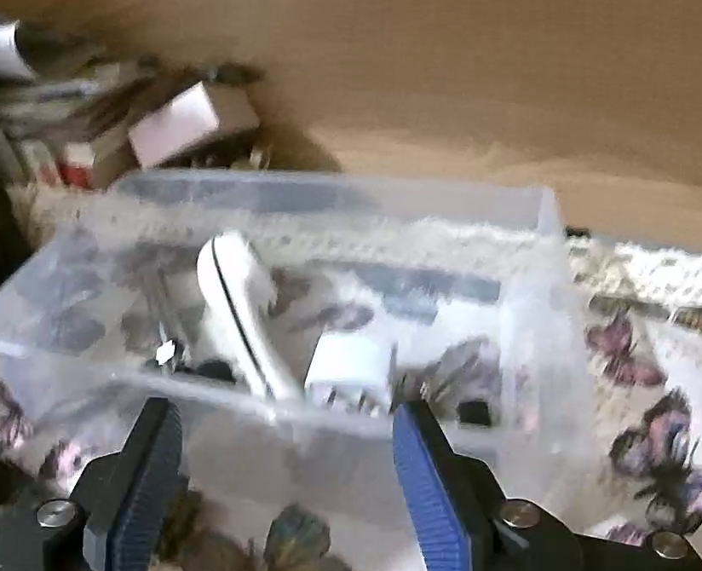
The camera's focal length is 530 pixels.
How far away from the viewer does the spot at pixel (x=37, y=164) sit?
33.3 cm
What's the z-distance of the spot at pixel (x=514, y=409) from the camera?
24.2 cm
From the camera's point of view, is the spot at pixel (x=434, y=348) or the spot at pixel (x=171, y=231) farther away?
The spot at pixel (x=171, y=231)
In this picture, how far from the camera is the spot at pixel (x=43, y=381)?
19.3 cm
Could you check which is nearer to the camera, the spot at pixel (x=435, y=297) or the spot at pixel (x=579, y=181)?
The spot at pixel (x=435, y=297)
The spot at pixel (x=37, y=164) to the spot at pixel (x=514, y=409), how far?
35.6 cm
